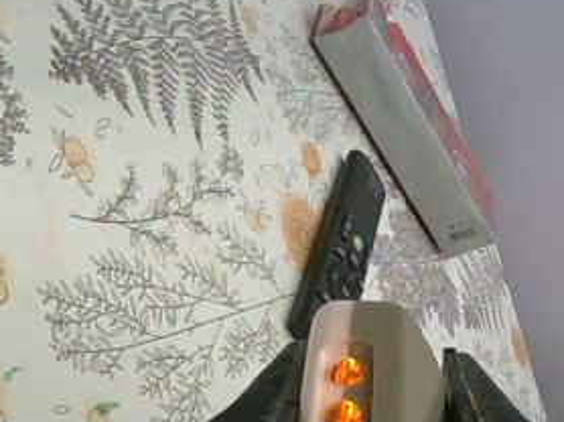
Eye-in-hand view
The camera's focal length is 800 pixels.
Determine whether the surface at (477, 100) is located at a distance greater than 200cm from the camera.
nope
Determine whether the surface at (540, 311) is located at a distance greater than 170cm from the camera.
nope
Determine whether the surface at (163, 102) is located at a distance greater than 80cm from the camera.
nope
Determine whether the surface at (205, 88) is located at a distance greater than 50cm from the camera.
nope
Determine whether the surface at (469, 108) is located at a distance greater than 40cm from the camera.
yep
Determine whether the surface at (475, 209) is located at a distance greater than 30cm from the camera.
yep
